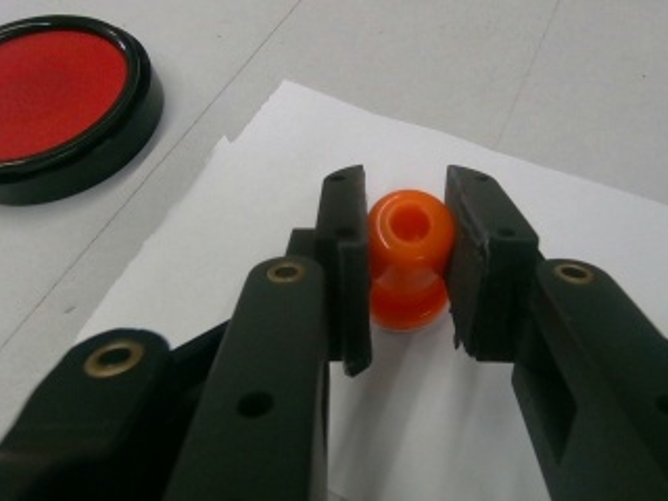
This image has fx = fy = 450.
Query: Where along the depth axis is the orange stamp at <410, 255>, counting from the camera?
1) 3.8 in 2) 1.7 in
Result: 1
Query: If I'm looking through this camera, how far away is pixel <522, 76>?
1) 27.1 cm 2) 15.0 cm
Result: 2
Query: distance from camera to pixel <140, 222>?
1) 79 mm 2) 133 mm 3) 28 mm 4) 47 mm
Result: 2
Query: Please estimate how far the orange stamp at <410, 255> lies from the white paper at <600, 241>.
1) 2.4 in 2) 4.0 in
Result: 1
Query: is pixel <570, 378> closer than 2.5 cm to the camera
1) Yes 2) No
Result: 2
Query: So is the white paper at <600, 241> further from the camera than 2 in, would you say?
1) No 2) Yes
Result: 2
